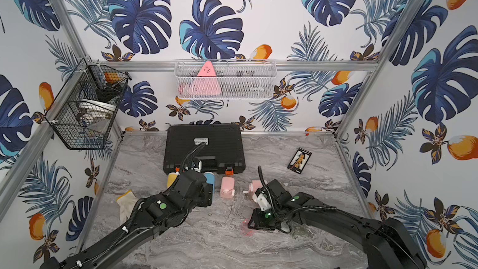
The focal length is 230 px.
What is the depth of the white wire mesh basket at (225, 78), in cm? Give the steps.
Real size ≈ 16.4 cm
Edge pixels: (225, 59), (225, 98)
Size in pixels = 98 - 59 = 39 px
Depth = focal length × real size / size in pixels = 230 × 16.4 / 39 = 96.7 cm
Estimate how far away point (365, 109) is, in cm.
109.2
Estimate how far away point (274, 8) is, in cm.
79.7
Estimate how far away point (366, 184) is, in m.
1.05
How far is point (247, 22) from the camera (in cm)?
83.2
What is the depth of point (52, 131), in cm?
72.4
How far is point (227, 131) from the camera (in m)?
1.16
